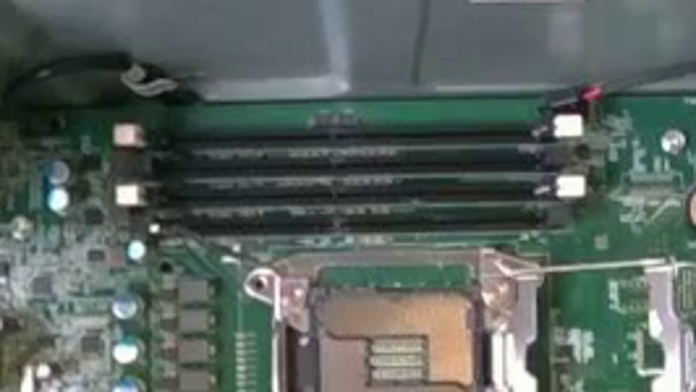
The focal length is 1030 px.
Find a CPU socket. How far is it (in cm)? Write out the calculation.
Pixel: (404, 377)
Edges: (273, 363), (527, 363)
Span in the image = 527 - 273 = 254 px
True span ≈ 8.7 cm
Distance = focal length * true span / span in the image = 1030 * 8.7 / 254 = 35.3 cm
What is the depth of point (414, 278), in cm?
35.9
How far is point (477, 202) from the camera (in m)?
0.359
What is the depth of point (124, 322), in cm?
35.8
